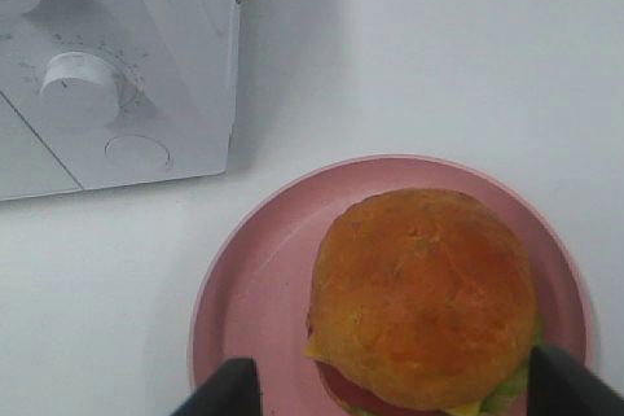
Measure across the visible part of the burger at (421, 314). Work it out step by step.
True size ~ 10.0 cm
Edge pixels: (308, 311), (536, 319)
Apparent size = sqrt((536 - 308)**2 + (319 - 311)**2) = 228 px
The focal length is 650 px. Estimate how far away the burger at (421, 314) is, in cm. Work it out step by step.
Distance = focal length * true size / apparent size = 650 * 10.0 / 228 = 28.5 cm
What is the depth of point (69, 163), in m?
0.391
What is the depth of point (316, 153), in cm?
43.8
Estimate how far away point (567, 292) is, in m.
0.345
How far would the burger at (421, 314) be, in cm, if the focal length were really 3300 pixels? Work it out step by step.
Distance = focal length * true size / apparent size = 3300 * 10.0 / 228 = 144.7 cm
